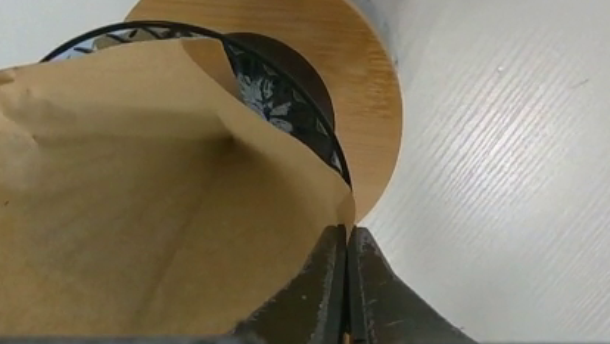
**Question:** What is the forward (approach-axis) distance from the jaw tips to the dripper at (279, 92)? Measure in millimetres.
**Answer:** That'd be 55 mm.

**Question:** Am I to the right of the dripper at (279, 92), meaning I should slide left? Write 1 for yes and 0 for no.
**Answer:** 1

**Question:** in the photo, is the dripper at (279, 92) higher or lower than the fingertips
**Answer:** In the photo, the dripper at (279, 92) appears higher than the fingertips.

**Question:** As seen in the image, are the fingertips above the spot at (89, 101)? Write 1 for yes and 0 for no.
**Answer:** 0.

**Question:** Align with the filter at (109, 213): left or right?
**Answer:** Left, no doubt.

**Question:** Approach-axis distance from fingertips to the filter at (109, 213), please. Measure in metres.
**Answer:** I'd say 0.018 m.

